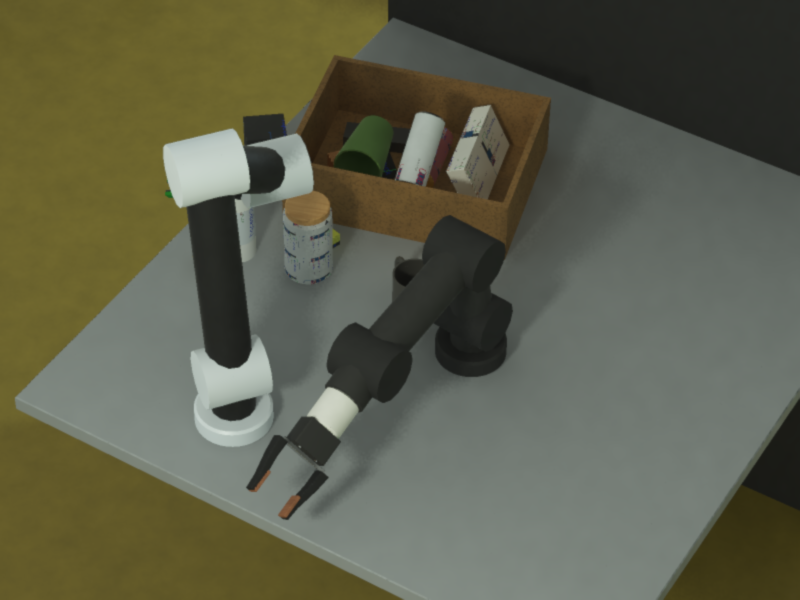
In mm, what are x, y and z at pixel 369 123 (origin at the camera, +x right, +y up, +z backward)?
(-53, 307, -4200)

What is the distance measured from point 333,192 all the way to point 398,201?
0.382 ft

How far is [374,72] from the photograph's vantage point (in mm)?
4304

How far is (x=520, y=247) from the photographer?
4.14 meters

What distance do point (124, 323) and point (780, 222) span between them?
114.9 centimetres

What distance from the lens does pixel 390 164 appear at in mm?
4285

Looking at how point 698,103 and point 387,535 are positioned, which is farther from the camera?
point 698,103

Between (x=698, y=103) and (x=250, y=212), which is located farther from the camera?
(x=698, y=103)

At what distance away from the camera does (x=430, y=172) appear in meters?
4.20

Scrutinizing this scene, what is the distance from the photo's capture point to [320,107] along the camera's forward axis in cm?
425.6

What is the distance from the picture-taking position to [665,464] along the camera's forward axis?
149.41 inches

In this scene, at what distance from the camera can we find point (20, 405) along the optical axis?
3.89 metres

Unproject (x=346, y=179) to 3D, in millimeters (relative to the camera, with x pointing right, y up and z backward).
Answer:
(-91, 205, -4098)

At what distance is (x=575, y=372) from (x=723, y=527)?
0.99 m

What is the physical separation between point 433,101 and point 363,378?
0.83 m

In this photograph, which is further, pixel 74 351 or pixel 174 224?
pixel 174 224

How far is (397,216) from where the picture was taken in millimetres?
4123
